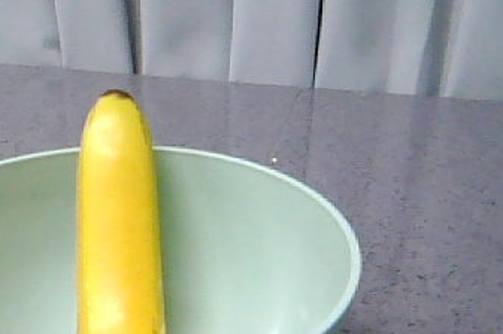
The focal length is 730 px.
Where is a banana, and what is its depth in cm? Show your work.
Position in the image: (121, 322)
Edges: (78, 246), (159, 241)
Size in pixels = sqrt((159 - 78)^2 + (246 - 241)^2) = 81 px
Real size ≈ 3.7 cm
Depth = focal length * real size / size in pixels = 730 * 3.7 / 81 = 33.3 cm
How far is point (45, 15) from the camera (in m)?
0.820
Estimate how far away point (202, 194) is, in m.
0.373
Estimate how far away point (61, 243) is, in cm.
38.5
